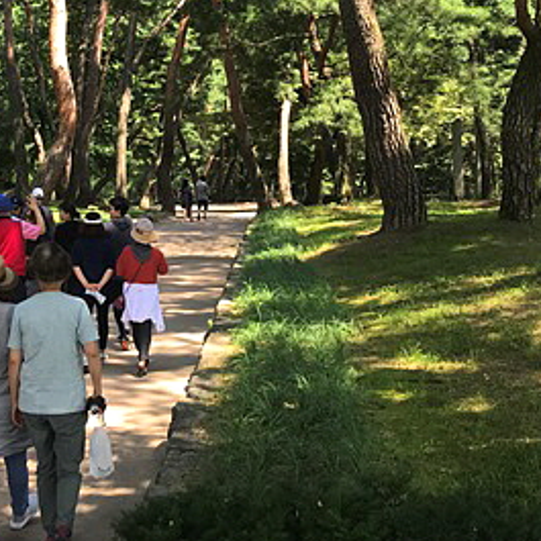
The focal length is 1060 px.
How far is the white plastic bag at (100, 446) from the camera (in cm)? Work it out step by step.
Edge pixels: (100, 412), (102, 479)
Real size ~ 34.2 cm
Apparent size = sqrt((102 - 100)**2 + (479 - 412)**2) = 67 px
Distance = focal length * real size / apparent size = 1060 * 34.2 / 67 = 541.1 cm
